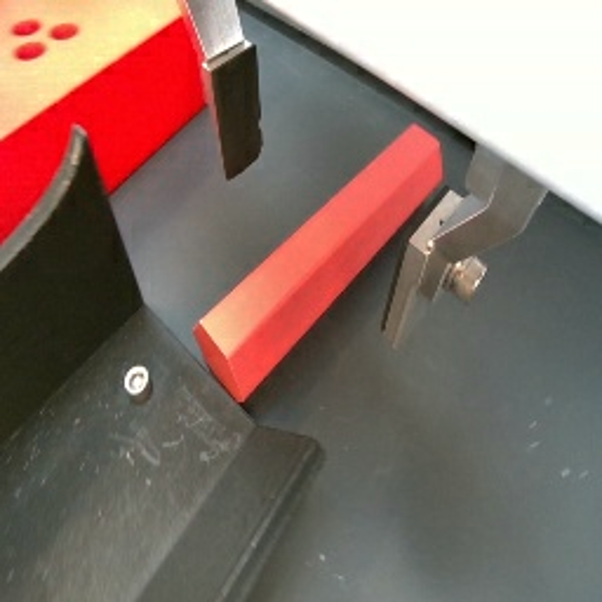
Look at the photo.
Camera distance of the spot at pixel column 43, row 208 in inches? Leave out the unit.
4.6
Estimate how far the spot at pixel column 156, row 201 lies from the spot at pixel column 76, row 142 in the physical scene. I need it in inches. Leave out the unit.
3.7
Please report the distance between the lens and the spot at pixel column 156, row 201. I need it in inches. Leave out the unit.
8.3
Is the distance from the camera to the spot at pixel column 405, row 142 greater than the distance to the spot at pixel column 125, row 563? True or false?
True.
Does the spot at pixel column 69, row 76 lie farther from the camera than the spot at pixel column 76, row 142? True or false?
True.
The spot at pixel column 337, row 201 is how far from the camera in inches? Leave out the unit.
6.9
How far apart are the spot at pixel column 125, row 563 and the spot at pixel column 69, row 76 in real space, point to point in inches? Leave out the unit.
6.5
